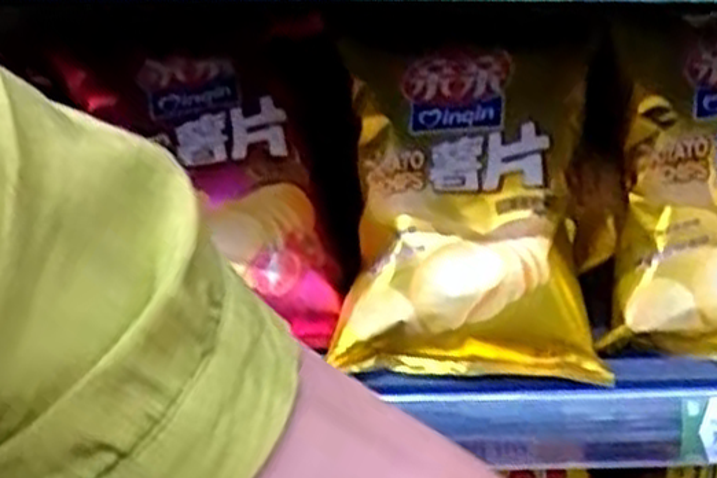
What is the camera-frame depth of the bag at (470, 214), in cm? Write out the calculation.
Edges: (470, 45), (470, 377)
Real size across the line of sight ≈ 19.5 cm
Apparent size = 377 − 45 = 332 px
Focal length ≈ 990 px
Depth = focal length × real size / apparent size = 990 × 19.5 / 332 = 58.1 cm
